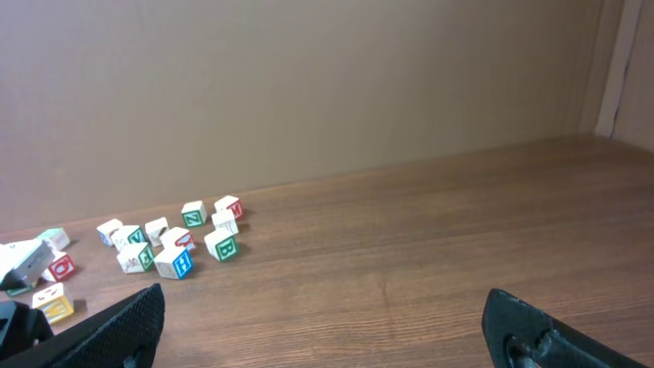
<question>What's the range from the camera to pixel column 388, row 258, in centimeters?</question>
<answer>roughly 39.7 cm</answer>
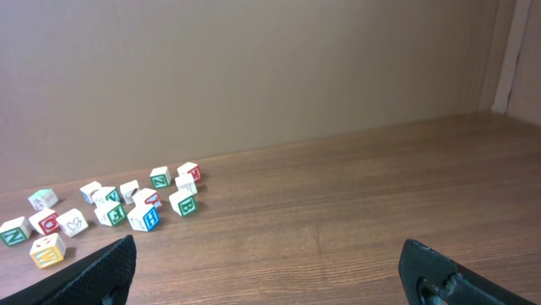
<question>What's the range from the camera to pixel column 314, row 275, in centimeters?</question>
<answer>roughly 30.5 cm</answer>
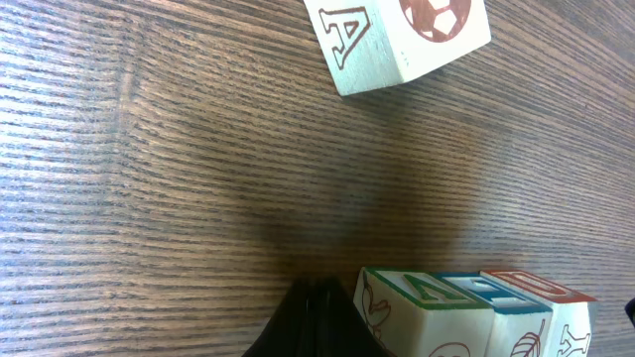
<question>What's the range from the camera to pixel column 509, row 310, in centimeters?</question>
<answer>roughly 9.6 cm</answer>
